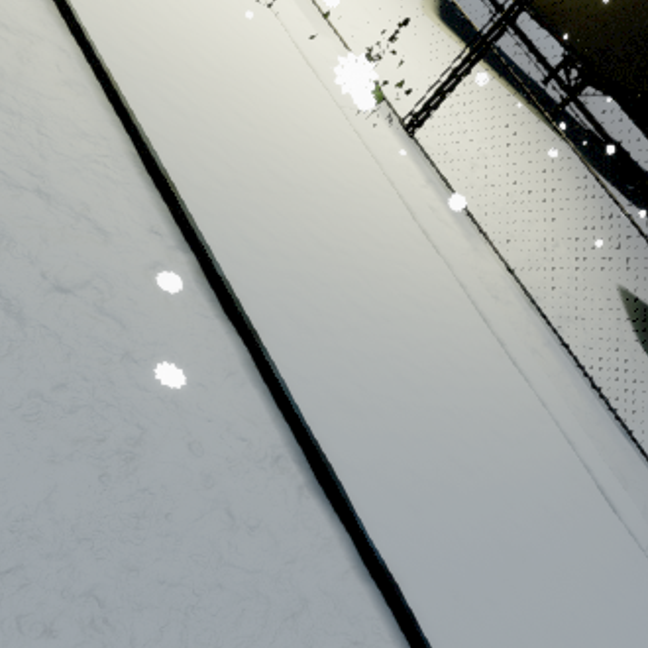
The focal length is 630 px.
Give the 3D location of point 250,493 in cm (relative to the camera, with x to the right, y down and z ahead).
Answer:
(-35, 87, 341)

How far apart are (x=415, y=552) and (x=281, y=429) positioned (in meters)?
1.03

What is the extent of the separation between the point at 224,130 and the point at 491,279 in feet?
10.4

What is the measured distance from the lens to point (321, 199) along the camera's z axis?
518 cm

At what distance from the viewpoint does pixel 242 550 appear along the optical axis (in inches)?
126

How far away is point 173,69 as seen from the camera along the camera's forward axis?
503cm

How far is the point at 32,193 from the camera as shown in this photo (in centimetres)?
378

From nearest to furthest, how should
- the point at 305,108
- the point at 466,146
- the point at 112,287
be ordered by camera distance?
the point at 112,287, the point at 305,108, the point at 466,146

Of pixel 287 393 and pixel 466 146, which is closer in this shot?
pixel 287 393

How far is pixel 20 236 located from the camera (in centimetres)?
356

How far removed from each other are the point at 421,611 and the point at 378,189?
147 inches

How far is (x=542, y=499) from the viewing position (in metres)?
4.51

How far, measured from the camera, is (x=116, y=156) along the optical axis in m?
4.33

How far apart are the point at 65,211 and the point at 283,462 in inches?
74.4

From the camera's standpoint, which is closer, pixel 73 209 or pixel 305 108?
pixel 73 209

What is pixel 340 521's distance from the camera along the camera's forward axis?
3614 mm

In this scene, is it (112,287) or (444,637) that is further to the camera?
(112,287)

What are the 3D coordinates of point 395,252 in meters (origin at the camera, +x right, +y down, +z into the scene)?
(0.64, -0.63, 5.35)

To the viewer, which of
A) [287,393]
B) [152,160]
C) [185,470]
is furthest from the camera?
[152,160]

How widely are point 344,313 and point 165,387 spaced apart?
1423 mm

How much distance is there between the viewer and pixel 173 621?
2.86 metres

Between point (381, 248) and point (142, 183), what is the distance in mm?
1938

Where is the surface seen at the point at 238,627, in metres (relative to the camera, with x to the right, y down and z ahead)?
(-0.35, 1.34, 2.99)
